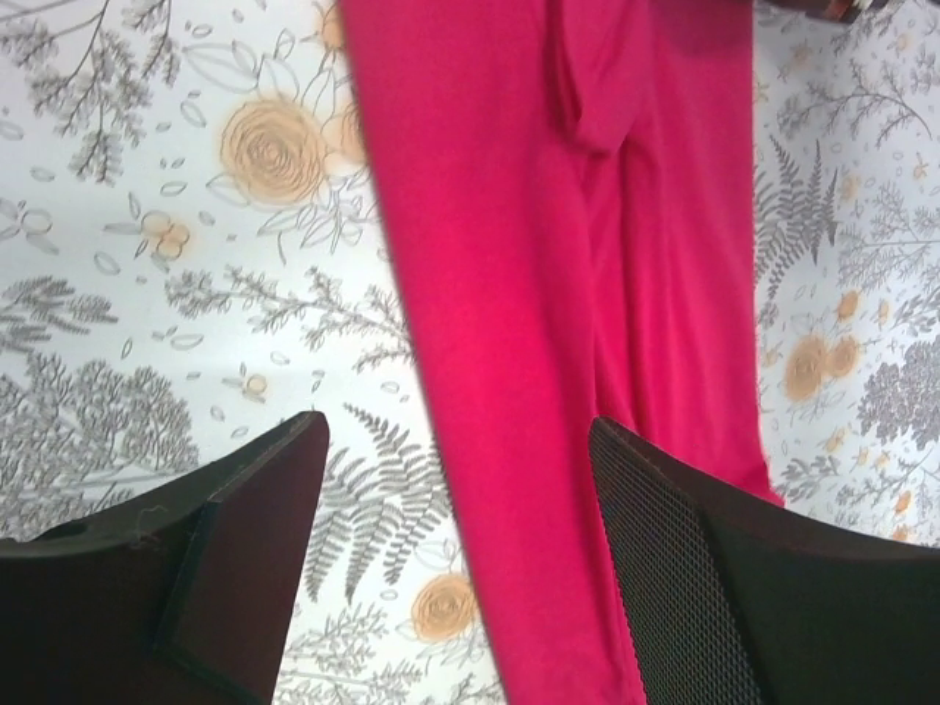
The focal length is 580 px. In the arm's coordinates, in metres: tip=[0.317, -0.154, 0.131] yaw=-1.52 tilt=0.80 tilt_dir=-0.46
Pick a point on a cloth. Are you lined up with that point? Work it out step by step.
Cloth: pixel (560, 143)
Where the gripper would land if it went straight down: (335, 351)
Offset right in the picture ≈ 0.103 m
Offset up in the picture ≈ 0.092 m
Picture right, in the arm's axes = (cos(yaw), sin(yaw)) = (cos(-1.52), sin(-1.52)) = (0.051, -0.999)
Picture up, in the arm's axes = (-sin(yaw), cos(yaw)) = (0.999, 0.051)
Move = offset right × picture right + offset up × picture up = 0.103 × (0.051, -0.999) + 0.092 × (0.999, 0.051) = (0.097, -0.098) m
Goal = tip + move = (0.317, -0.154) + (0.097, -0.098) = (0.414, -0.252) m
Length of the move = √(0.097² + (-0.098)²) = 0.138 m
Lined up (within 0.02 m)? 0.138 ≥ 0.02, so no
